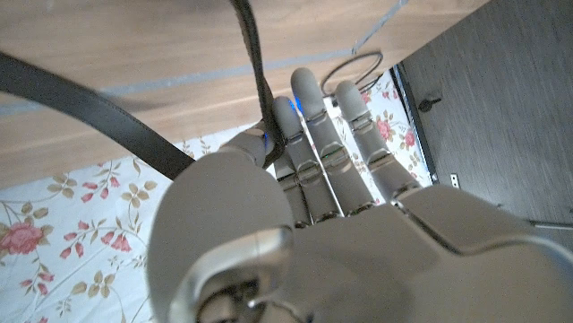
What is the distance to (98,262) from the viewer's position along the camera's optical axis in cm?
40.5

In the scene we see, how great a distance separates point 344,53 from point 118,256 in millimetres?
566

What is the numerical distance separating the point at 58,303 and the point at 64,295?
0.050 feet

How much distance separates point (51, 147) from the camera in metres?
0.290

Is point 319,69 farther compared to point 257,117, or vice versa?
point 257,117

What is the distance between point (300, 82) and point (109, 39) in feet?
0.529

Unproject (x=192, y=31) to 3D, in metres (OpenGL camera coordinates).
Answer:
(-0.083, 0.113, -0.176)

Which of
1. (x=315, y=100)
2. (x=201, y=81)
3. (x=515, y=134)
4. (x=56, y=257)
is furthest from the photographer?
(x=515, y=134)

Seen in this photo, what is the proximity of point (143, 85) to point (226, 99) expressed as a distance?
0.410 ft

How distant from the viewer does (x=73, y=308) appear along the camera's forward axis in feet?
1.277

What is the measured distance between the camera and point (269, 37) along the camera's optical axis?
21.5 centimetres

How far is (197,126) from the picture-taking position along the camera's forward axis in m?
0.403

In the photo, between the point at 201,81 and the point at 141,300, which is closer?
the point at 201,81

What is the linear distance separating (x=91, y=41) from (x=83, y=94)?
0.065 meters

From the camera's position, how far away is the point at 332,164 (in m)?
0.114

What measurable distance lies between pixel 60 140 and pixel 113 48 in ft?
0.701

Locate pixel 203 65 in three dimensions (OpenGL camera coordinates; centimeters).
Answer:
(-9.3, 10.9, -22.4)

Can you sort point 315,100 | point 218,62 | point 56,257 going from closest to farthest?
point 315,100 < point 218,62 < point 56,257

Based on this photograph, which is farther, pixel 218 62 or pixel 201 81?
pixel 201 81

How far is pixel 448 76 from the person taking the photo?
117.0 cm

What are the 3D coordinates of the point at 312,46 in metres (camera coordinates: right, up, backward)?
(0.034, 0.150, -0.262)

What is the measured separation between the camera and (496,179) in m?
1.233

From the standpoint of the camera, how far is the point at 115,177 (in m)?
0.425
